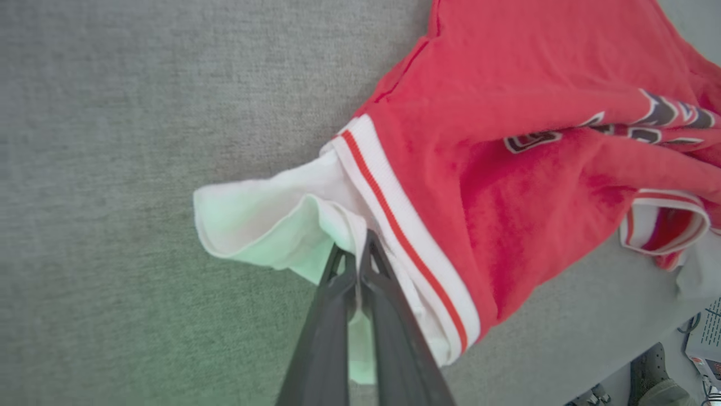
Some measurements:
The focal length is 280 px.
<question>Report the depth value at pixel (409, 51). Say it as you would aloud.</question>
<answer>Twelve centimetres</answer>
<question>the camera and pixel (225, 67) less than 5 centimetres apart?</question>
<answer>No</answer>
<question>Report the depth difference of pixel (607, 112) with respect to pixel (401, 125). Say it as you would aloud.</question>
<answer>Three centimetres</answer>
